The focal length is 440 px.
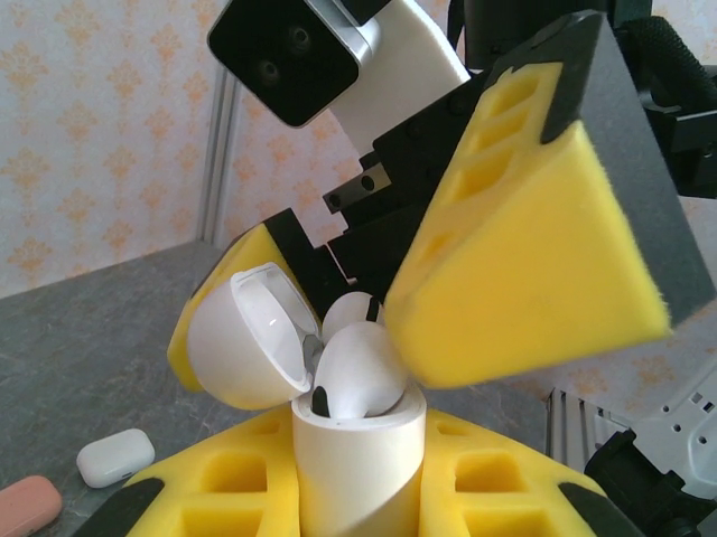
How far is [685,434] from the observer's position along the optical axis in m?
0.357

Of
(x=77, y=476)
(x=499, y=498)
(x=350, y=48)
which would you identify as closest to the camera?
(x=499, y=498)

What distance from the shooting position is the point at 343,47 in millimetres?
129

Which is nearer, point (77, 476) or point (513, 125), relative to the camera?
point (513, 125)

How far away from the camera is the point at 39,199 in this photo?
0.597 m

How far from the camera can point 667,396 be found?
662 millimetres

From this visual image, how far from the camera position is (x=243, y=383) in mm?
61

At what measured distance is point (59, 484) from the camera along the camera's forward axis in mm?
375

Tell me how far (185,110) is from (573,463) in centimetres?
81.0

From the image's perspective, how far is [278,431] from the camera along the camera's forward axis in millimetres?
76

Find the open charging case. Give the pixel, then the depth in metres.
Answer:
(241, 349), 0.059 metres

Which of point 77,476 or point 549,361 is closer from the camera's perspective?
point 549,361

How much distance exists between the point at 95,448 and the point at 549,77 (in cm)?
45.6

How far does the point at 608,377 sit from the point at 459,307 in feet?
2.491

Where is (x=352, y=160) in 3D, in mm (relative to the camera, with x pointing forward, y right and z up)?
(766, -1, 190)

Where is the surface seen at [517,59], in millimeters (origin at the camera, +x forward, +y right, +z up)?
(98, 37, 47)

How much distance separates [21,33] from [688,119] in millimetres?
651

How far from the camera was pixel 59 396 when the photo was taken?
45.6 cm
